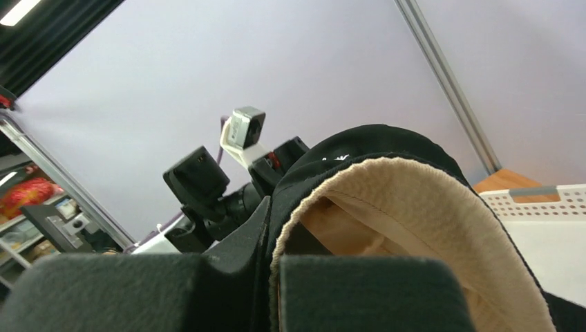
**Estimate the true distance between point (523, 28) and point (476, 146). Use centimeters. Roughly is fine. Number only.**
43

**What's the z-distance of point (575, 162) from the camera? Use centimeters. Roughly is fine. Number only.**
55

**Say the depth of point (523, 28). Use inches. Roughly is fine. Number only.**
19

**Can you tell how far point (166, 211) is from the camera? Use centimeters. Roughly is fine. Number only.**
88

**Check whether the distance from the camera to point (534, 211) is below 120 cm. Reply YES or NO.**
YES

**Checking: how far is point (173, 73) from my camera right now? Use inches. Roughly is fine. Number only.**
30

